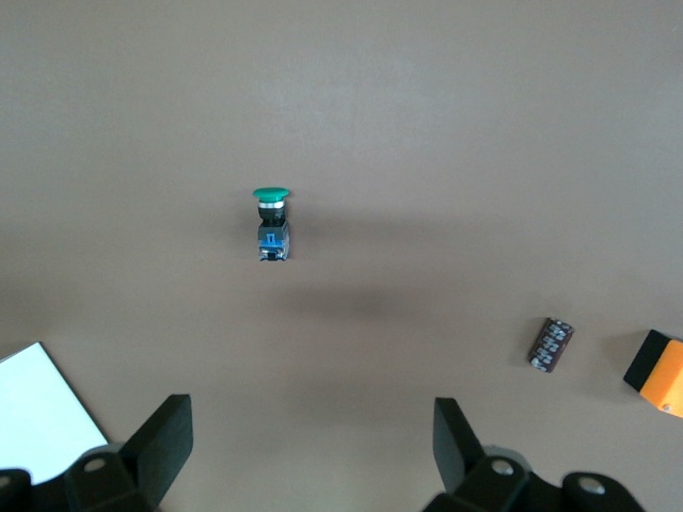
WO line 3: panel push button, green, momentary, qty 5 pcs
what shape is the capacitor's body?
a cylinder
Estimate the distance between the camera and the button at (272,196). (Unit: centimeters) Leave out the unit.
44.0
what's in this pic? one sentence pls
A view past two black gripper fingers of a plain grey-beige surface with a green-topped push button switch, a dark cylindrical capacitor, part of an orange and black object, and part of a flat white object.
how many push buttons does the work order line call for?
5 pcs
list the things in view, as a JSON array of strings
["green push button switch", "capacitor", "orange and black object", "flat white object", "black gripper fingers"]
